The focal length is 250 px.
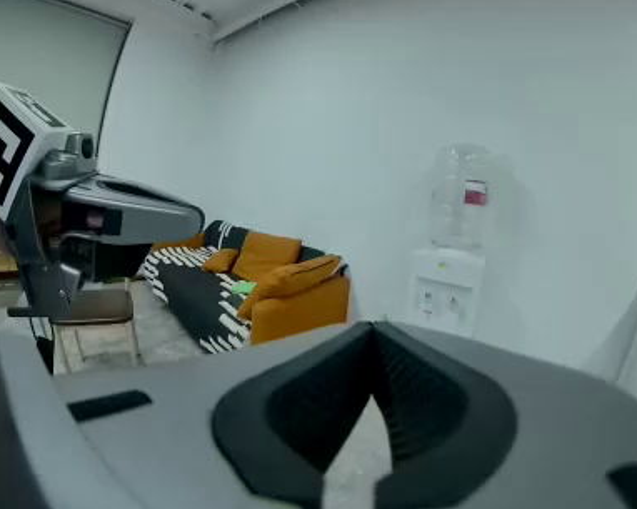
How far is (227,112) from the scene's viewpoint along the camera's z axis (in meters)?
2.413

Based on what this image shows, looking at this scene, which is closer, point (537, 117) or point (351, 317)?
point (537, 117)

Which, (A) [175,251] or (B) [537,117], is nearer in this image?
(B) [537,117]

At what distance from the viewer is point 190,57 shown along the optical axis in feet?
7.777

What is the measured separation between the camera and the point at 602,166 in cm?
63.3

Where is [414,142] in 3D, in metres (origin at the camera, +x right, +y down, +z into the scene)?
(0.515, -0.605, 1.213)

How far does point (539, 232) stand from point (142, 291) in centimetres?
287.7

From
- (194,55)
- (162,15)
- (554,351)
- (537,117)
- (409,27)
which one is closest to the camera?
(537,117)

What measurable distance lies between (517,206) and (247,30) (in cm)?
321.6

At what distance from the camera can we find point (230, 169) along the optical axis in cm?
236.8

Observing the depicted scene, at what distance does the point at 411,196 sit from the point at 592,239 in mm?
939

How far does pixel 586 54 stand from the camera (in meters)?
0.527

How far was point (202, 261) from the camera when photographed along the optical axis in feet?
6.752

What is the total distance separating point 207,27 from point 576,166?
152.94 inches

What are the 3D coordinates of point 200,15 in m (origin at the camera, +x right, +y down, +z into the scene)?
(-1.597, -2.723, 2.157)

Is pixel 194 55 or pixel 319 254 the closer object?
pixel 319 254

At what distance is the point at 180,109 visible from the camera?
248.3 centimetres

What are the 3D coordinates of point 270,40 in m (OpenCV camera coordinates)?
(-0.565, -2.027, 1.944)

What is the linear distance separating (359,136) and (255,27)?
2098 millimetres

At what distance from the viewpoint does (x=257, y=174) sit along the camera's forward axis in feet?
6.901

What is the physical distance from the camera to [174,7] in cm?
190.7

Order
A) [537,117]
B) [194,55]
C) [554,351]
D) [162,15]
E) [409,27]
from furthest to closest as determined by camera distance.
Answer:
[194,55], [162,15], [409,27], [554,351], [537,117]

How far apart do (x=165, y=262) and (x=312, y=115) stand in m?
1.597
